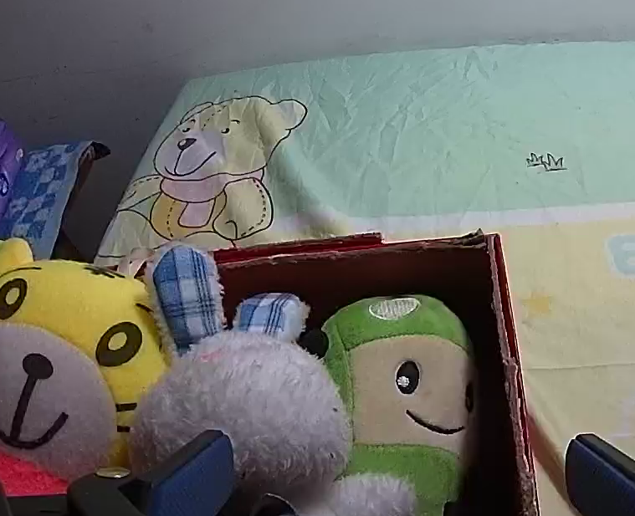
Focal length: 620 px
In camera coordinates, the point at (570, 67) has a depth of 554 millimetres.
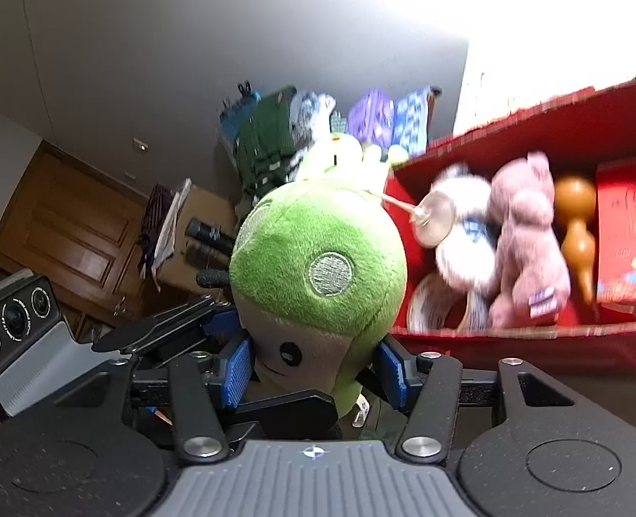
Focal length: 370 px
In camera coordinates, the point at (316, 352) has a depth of 115 millimetres.
